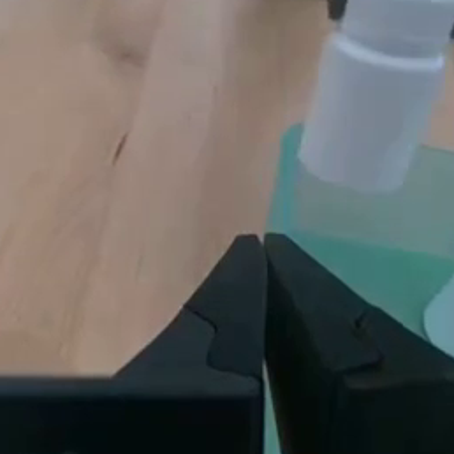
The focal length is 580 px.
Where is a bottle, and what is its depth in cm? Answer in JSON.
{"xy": [379, 81], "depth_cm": 17.9}
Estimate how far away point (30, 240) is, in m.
0.28
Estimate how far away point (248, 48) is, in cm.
42.7
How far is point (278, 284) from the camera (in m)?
0.09
